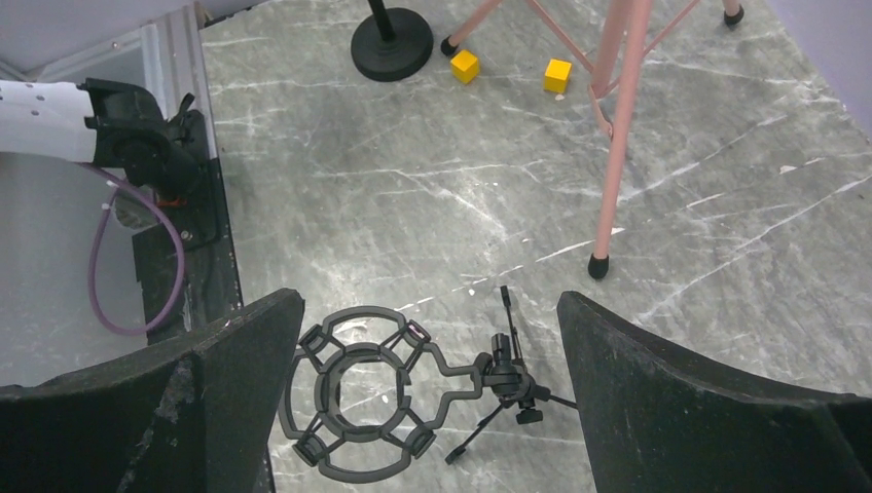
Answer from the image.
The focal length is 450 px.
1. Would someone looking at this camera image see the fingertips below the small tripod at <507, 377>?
no
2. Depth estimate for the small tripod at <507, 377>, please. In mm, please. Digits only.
254
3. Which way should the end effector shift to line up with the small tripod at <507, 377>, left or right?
right
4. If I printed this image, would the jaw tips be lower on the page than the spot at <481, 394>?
no
